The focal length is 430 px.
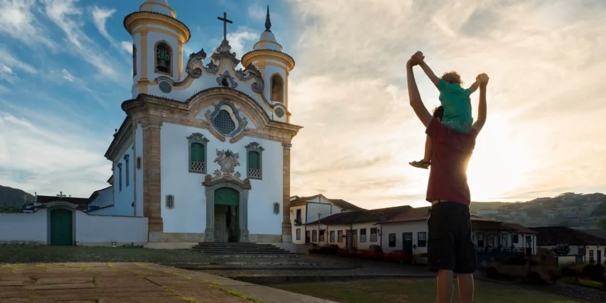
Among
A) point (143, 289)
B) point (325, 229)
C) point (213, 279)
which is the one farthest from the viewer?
point (325, 229)

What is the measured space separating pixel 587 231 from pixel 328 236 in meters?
65.2

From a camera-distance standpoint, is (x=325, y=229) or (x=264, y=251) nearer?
(x=264, y=251)

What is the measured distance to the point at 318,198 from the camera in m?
42.5

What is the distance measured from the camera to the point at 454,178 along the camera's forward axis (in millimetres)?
2621

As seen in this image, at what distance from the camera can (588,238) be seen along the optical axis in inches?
1352

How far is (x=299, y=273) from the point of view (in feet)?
38.2

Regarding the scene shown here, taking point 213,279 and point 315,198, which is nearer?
point 213,279

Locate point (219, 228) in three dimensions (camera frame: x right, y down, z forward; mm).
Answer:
(-4332, 4016, 22234)

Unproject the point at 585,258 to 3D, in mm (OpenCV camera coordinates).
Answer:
(21486, 8118, 32469)

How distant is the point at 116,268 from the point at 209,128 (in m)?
14.3

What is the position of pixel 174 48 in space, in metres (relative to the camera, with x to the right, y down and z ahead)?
(-6.47, -5.21, 21.53)

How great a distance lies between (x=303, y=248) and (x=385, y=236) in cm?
522

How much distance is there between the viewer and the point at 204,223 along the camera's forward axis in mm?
20594

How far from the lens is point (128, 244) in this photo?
60.5 feet

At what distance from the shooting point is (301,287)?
8.30m

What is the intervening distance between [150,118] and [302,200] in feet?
82.9

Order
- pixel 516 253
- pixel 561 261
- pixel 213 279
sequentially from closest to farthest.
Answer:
pixel 213 279 < pixel 516 253 < pixel 561 261

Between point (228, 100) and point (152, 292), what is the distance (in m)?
18.4

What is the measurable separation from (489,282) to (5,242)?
1856 centimetres

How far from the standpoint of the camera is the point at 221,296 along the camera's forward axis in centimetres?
385

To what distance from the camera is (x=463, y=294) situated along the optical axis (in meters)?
2.64

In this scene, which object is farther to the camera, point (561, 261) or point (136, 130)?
point (561, 261)
